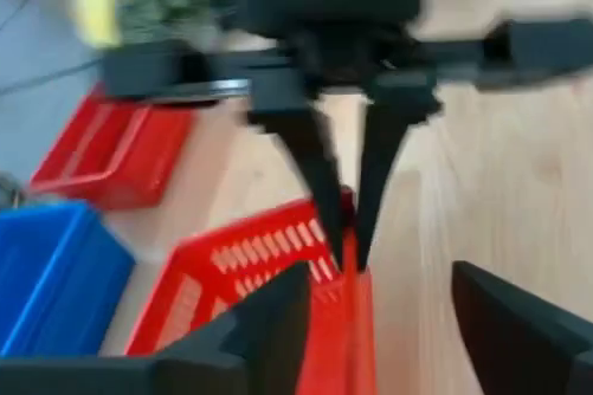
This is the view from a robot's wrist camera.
<question>To approach the red basket seen at (85, 160), should a gripper at the image's centre head left or right in the picture?</question>
<answer>left</answer>
<question>Swinging the camera left or right would put the red basket seen at (85, 160) closer to the centre of view. Which is it?</question>
<answer>left</answer>
<question>If the photo were mistakenly rotated 180 degrees and then flipped left-to-right, which side of centre would the blue basket seen at (19, 282) be on, left or right?</question>
<answer>left</answer>
